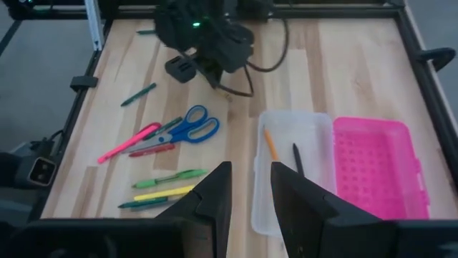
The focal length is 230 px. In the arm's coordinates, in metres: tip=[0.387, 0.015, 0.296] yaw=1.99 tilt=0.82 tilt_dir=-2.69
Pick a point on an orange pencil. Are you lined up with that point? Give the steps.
Orange pencil: at (268, 136)
Where the gripper would land if it went straight down: (240, 225)
Error right in the image ~ 0.055 m
Error up in the image ~ 0.157 m
Image right, in the arm's axes = (cos(yaw), sin(yaw)) = (cos(1.99), sin(1.99)) = (-0.407, 0.913)
Image up, in the arm's axes = (-sin(yaw), cos(yaw)) = (-0.913, -0.407)
Move = error right * image right + error up * image up = 0.055 * (-0.407, 0.913) + 0.157 * (-0.913, -0.407) = (-0.166, -0.014) m
Target = tip + move = (0.387, 0.015) + (-0.166, -0.014) = (0.221, 0.001) m
Distance to move = sqrt((-0.166)**2 + (-0.014)**2) = 0.167 m
Lined up (within 0.02 m)? 0.167 >= 0.02, so no
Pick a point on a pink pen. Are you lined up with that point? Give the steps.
Pink pen: at (154, 125)
Where the gripper would land if it went straight down: (240, 225)
Error right in the image ~ -0.168 m
Error up in the image ~ 0.182 m
Image right, in the arm's axes = (cos(yaw), sin(yaw)) = (cos(1.99), sin(1.99)) = (-0.407, 0.913)
Image up, in the arm's axes = (-sin(yaw), cos(yaw)) = (-0.913, -0.407)
Move = error right * image right + error up * image up = -0.168 * (-0.407, 0.913) + 0.182 * (-0.913, -0.407) = (-0.098, -0.227) m
Target = tip + move = (0.387, 0.015) + (-0.098, -0.227) = (0.289, -0.212) m
Distance to move = sqrt((-0.098)**2 + (-0.227)**2) = 0.247 m
Lined up (within 0.02 m)? 0.247 >= 0.02, so no
